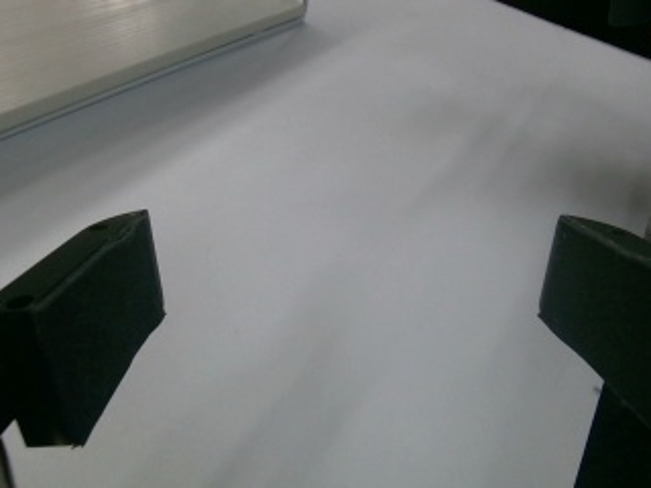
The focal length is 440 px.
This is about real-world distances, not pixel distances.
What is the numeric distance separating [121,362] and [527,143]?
0.332 metres

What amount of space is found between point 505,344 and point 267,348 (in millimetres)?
113

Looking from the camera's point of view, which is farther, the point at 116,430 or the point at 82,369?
the point at 116,430

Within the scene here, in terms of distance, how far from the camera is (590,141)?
0.356 meters

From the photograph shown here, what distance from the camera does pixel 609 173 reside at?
330 millimetres

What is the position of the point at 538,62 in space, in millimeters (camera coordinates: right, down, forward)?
(210, -180, 435)

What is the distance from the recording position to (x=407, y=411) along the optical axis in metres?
0.179

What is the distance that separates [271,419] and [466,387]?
8.5 centimetres

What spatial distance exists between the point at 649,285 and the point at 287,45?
13.48 inches

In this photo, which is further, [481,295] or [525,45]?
[525,45]

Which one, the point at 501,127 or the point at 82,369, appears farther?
the point at 501,127

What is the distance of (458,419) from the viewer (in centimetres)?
18.1

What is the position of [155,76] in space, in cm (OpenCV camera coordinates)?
(-11.2, -11.1, 28.9)

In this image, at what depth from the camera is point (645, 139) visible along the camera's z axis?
377 mm

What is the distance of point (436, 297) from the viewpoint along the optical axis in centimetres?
22.0

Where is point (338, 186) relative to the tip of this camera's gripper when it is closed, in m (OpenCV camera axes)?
(0.004, -0.029, 0.153)

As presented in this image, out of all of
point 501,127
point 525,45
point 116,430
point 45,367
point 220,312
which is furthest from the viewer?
point 525,45

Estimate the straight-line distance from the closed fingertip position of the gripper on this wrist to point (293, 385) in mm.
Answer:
93

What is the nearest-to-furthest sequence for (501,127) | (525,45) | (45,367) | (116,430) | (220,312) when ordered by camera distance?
1. (45,367)
2. (116,430)
3. (220,312)
4. (501,127)
5. (525,45)

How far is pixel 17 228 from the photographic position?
199 millimetres

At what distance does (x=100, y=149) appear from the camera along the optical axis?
9.53 inches

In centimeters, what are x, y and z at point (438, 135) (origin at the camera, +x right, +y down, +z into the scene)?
(8.1, -7.8, 31.7)

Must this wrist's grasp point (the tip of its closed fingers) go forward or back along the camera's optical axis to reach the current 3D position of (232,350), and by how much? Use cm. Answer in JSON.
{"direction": "forward", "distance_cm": 7.4}

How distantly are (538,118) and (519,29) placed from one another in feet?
0.612

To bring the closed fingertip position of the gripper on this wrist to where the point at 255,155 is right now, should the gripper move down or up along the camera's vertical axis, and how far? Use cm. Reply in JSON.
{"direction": "up", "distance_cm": 4.8}

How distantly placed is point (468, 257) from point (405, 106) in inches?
5.71

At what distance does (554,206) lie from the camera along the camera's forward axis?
0.951 feet
